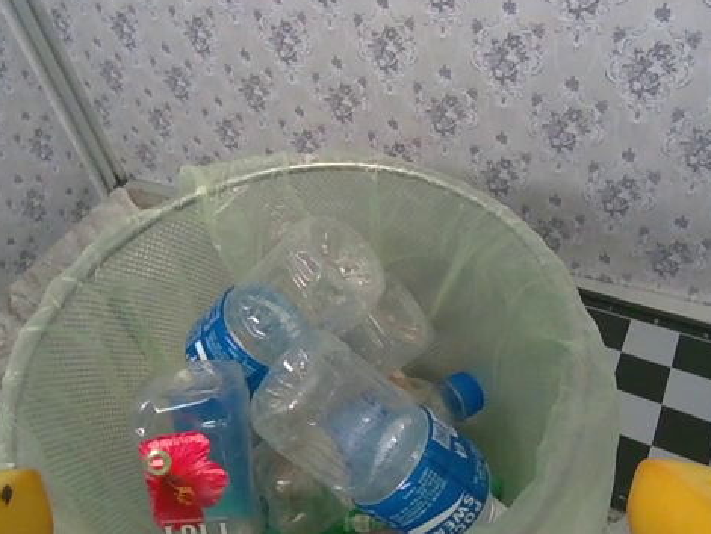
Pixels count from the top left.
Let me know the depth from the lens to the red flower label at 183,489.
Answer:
It's about 28.6cm away.
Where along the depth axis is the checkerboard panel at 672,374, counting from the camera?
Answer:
Roughly 49.9cm.
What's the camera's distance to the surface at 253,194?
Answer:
Close to 35.5cm.
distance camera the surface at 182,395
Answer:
It's about 28.8cm away.
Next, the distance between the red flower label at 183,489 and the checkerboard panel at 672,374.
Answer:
Roughly 40.9cm in a straight line.
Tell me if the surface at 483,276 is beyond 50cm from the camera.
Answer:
no
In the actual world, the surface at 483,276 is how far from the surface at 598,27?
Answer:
Somewhere around 27.7cm.
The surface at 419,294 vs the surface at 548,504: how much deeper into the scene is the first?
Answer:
19.4cm more distance.
